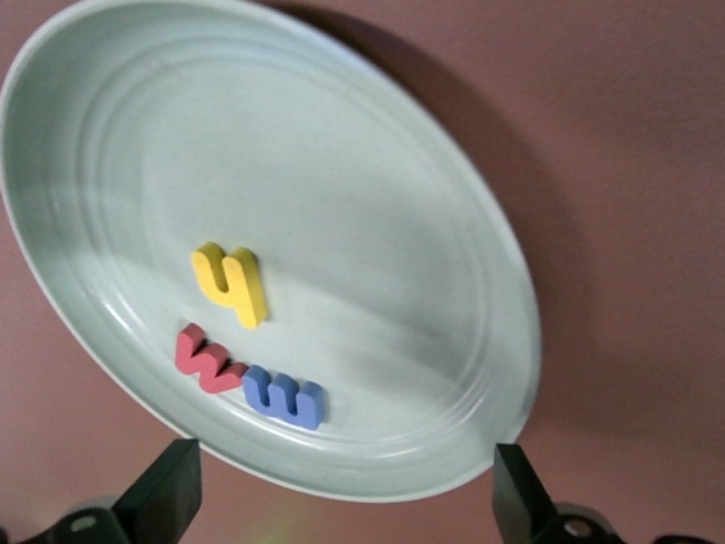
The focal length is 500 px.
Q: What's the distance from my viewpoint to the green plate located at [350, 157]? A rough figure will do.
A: It's roughly 15cm from the lens.
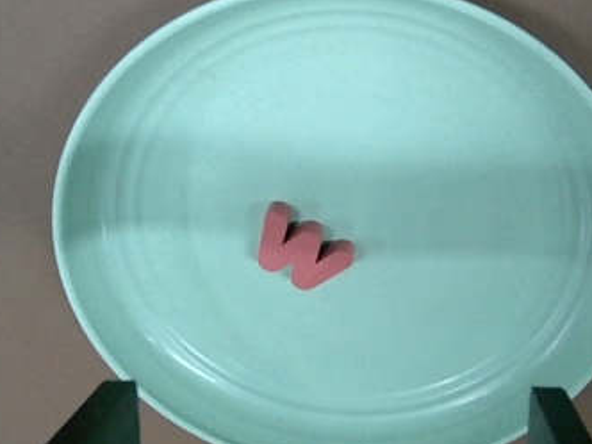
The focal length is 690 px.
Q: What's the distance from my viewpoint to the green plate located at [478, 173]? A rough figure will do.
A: It's roughly 23cm from the lens.
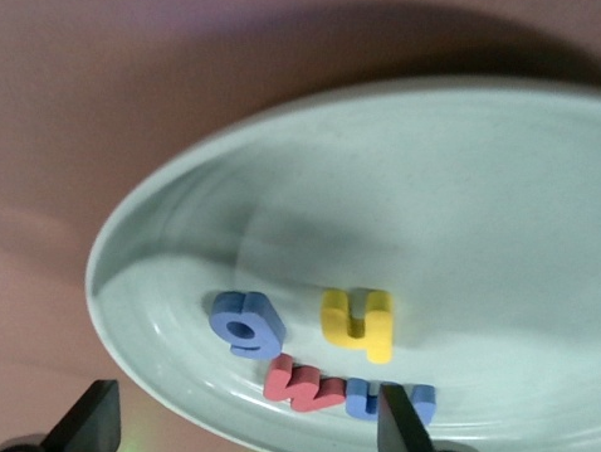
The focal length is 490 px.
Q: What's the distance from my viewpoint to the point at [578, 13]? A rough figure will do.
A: It's roughly 10cm from the lens.
